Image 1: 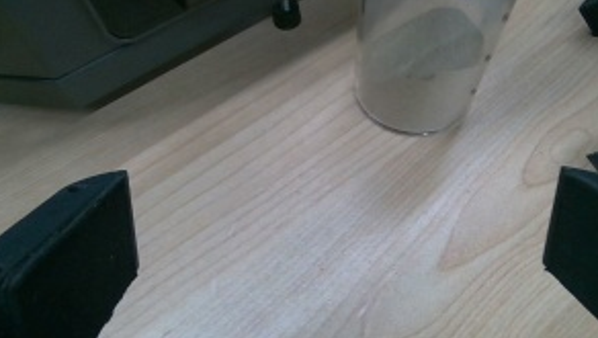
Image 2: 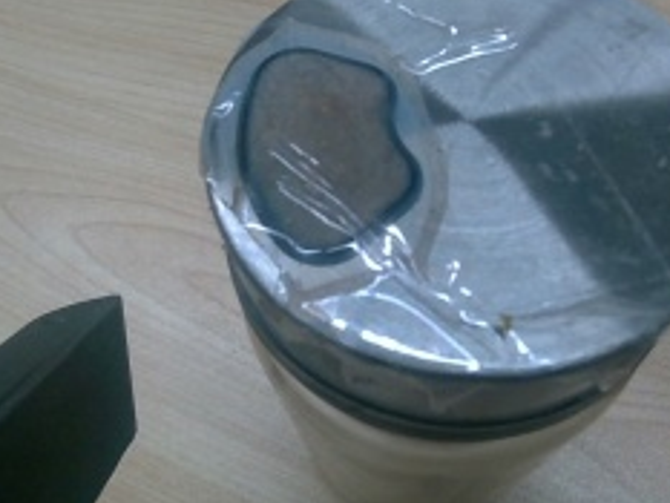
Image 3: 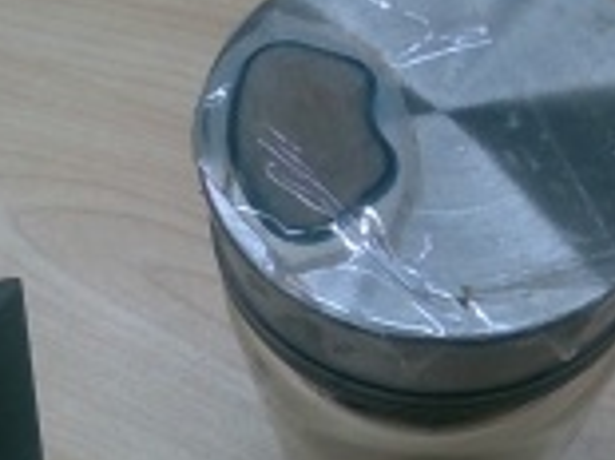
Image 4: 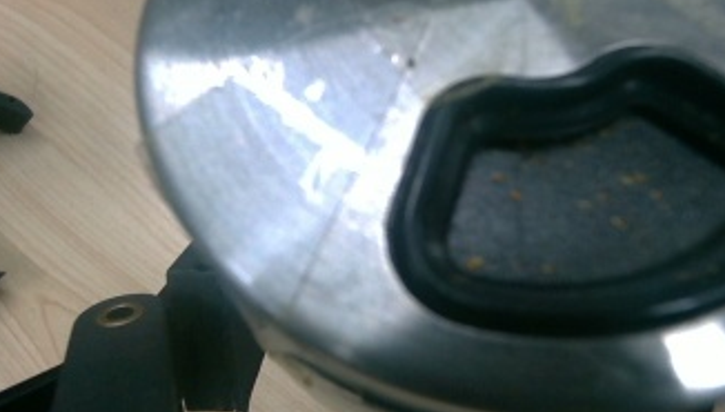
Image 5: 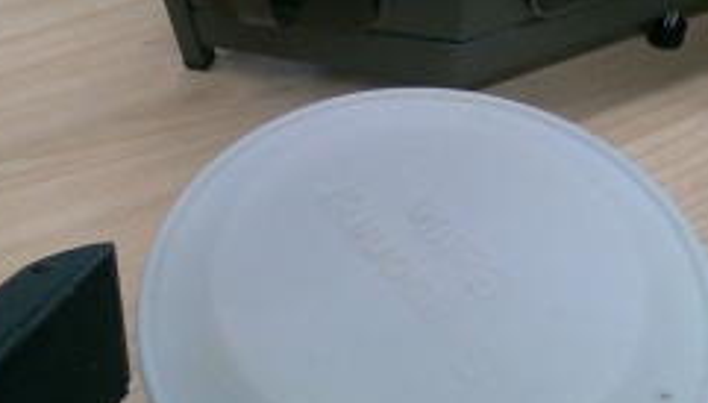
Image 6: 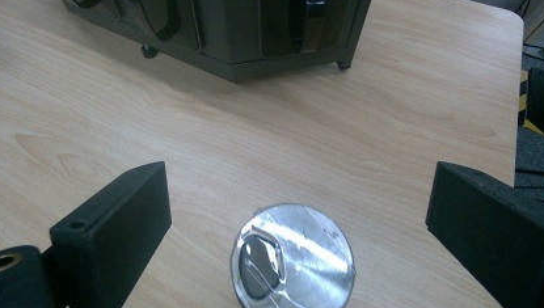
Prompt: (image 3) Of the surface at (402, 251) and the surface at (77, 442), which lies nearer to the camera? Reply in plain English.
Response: It looks like the surface at (402, 251) is nearer.

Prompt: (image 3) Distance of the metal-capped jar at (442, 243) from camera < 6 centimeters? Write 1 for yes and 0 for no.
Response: 0

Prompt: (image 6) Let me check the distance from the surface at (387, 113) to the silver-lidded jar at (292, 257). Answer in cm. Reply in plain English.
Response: Roughly 22 centimeters in a straight line.

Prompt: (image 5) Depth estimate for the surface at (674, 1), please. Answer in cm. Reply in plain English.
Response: Depth: 31 centimeters.

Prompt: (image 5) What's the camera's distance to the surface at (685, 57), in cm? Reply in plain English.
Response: The surface at (685, 57) sits about 28 centimeters away.

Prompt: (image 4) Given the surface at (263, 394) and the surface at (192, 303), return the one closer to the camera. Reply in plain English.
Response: The surface at (192, 303) is closest.

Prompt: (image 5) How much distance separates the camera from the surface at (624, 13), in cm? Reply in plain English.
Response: That's 31 centimeters.

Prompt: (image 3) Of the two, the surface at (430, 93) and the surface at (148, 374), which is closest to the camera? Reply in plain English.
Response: The surface at (430, 93), I think.

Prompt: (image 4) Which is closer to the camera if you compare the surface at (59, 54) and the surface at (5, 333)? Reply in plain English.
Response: The surface at (5, 333) is nearer the lens.

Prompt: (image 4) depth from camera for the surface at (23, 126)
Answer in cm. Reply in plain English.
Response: Estimated at 27 centimeters.

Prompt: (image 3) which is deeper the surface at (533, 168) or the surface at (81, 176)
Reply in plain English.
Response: The surface at (81, 176) sits farther back.

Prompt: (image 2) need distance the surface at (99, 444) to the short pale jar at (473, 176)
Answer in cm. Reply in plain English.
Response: Around 6 centimeters.

